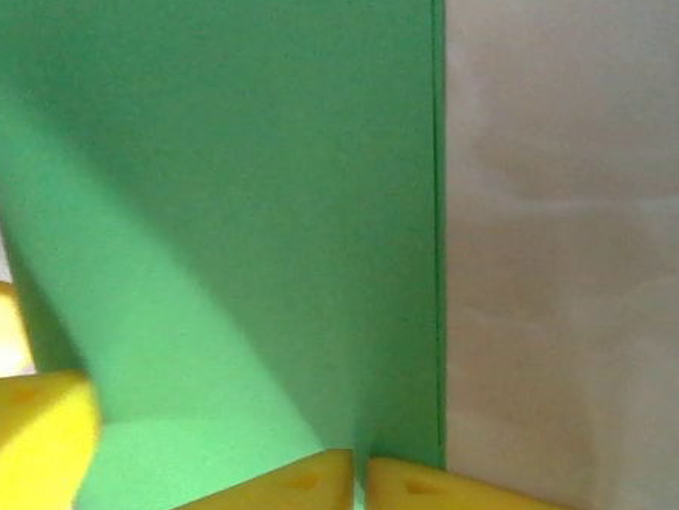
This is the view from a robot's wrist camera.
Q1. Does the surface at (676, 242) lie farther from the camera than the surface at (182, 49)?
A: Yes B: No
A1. B

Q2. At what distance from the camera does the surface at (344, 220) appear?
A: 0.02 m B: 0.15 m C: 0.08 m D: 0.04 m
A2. C

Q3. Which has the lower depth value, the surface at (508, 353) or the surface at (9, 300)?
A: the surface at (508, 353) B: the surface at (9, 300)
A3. A

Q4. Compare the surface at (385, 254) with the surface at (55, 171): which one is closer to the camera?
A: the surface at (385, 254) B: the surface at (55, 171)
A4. A

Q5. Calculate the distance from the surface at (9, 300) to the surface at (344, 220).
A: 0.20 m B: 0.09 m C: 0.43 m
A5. B

